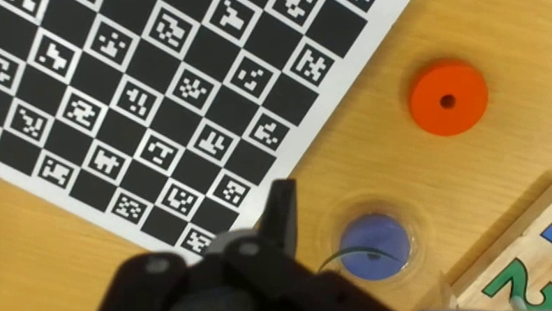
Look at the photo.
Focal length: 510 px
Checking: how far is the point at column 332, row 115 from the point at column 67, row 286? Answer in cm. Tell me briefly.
Looks like 19.0 cm.
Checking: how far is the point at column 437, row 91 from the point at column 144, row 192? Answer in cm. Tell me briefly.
It comes to 15.6 cm.
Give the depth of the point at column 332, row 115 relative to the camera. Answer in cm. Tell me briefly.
The camera is 25.2 cm from the point at column 332, row 115.
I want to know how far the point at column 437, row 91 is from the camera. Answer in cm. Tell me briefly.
Somewhere near 22.9 cm.
